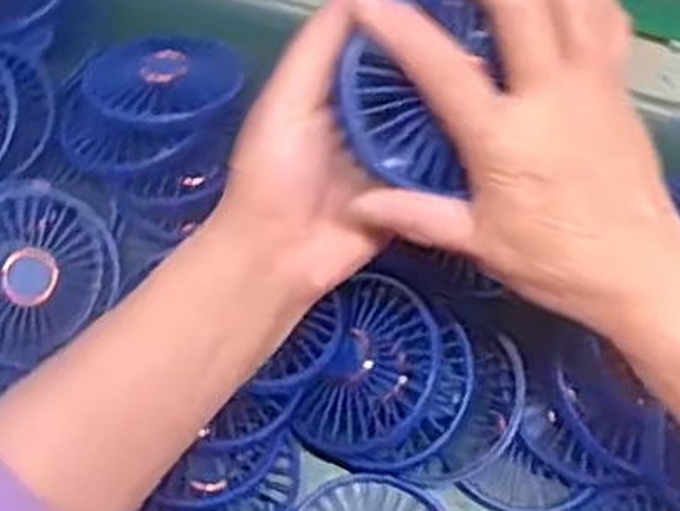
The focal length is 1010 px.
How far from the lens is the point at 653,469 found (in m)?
0.51

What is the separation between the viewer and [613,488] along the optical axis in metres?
0.51

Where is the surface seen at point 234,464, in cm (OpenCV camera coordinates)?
(-5.2, 10.0, 49.2)

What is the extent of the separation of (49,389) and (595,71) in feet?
0.82

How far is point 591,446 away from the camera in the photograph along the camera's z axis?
506 millimetres

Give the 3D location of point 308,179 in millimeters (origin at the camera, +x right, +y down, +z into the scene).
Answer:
(-13, -31, 398)

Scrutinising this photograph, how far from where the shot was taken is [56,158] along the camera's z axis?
0.54 m

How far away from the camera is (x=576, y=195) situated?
392mm

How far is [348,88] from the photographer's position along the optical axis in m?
0.39

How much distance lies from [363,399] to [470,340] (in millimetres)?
59

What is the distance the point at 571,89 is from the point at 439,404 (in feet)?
0.58

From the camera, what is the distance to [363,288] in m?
0.50

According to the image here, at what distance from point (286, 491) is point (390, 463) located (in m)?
0.05

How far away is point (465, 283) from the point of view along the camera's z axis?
514 millimetres

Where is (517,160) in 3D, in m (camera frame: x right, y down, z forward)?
(0.065, -0.036, 0.380)

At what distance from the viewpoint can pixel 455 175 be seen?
402 mm
